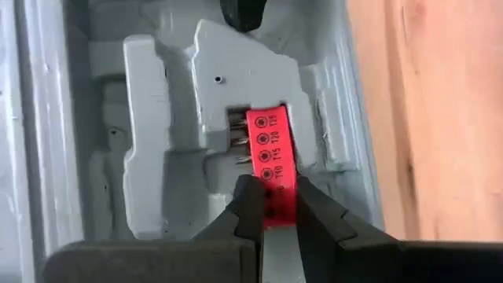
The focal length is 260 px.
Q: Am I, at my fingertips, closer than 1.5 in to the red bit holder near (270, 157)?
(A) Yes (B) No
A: (A) Yes
